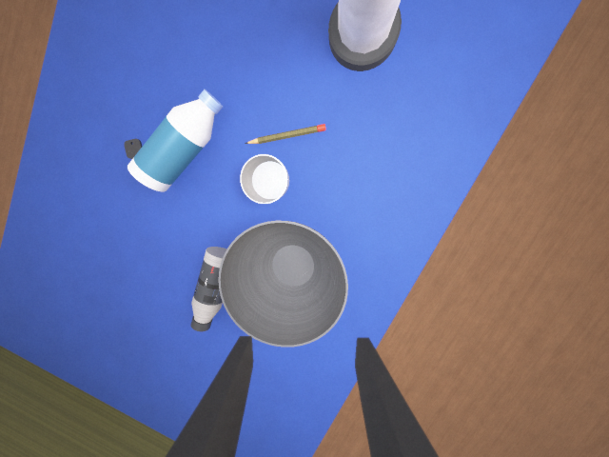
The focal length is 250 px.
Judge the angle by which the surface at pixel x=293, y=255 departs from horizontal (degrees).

0

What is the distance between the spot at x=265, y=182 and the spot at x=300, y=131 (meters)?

0.087

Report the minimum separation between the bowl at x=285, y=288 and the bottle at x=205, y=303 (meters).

0.024

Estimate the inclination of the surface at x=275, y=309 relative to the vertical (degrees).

32

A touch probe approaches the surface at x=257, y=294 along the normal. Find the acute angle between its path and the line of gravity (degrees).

58

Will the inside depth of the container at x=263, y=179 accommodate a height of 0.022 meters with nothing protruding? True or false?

True

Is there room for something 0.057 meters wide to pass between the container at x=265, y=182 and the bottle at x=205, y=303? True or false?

True

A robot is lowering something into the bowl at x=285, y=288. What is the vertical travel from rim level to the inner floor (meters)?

0.085

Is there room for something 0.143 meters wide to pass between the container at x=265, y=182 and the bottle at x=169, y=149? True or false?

False

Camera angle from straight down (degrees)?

11

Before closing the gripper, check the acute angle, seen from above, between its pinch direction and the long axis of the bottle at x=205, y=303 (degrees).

72

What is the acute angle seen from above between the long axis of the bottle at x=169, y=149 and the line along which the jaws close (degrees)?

45

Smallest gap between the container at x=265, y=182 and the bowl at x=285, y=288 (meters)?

0.034

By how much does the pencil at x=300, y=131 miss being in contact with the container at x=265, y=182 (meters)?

0.024

